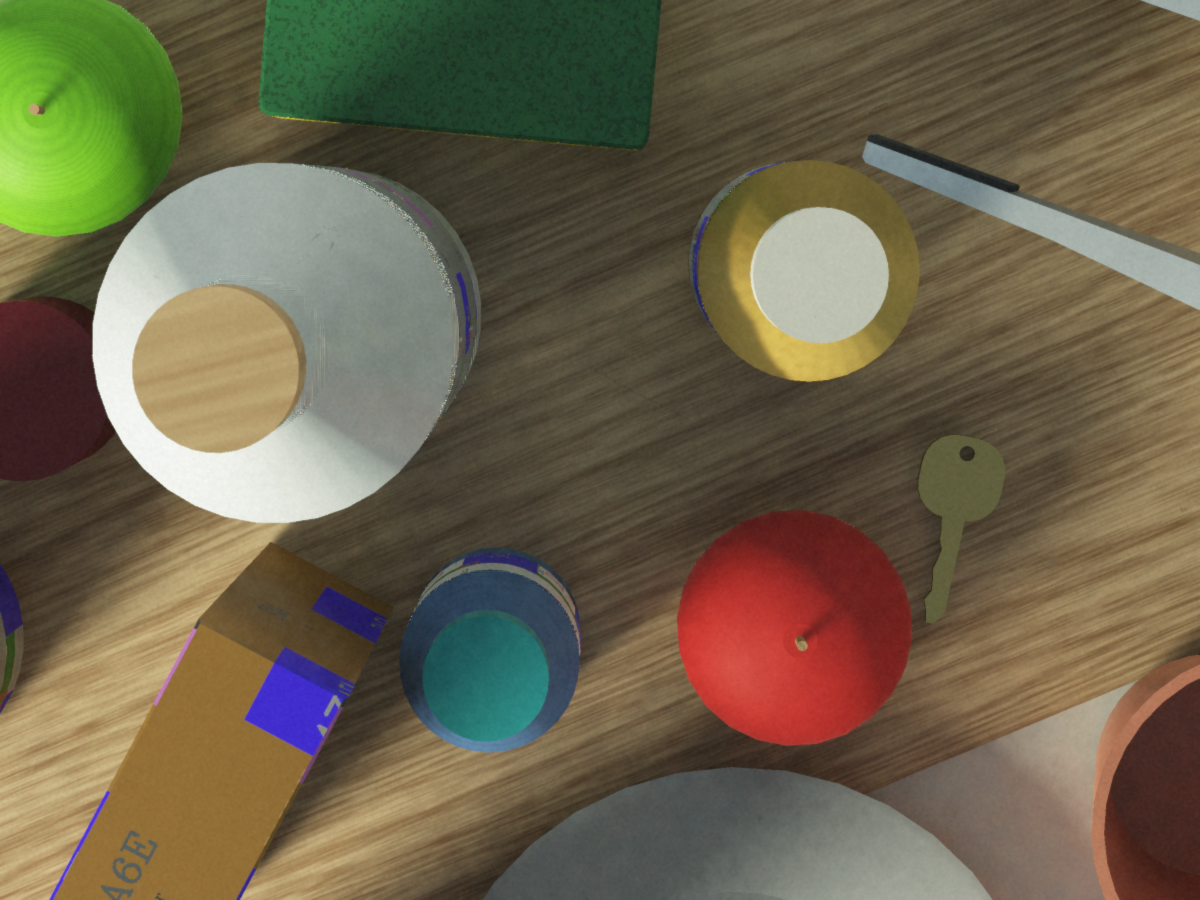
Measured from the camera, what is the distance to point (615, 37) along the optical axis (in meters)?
0.913

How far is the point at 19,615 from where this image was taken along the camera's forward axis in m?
0.951

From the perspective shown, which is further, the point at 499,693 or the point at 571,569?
the point at 571,569

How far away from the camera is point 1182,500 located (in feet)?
3.143

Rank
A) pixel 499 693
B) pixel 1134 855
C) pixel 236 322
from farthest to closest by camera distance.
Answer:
pixel 1134 855
pixel 499 693
pixel 236 322

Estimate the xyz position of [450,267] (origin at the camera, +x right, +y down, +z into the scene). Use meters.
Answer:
(-0.034, -0.041, 0.828)

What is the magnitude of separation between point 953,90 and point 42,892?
31.9 cm

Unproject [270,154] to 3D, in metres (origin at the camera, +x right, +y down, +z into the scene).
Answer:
(-0.086, -0.077, 0.952)

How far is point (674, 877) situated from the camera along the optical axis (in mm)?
957

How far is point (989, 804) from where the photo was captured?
3.168 feet

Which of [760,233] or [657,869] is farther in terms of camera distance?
[657,869]

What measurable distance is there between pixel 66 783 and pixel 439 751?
9.9cm

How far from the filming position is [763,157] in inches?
37.47

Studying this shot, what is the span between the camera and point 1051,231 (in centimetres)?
81.8

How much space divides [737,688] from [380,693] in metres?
0.105

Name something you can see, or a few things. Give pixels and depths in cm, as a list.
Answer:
- key [956,502]: 95.5 cm

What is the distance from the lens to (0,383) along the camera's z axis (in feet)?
2.999
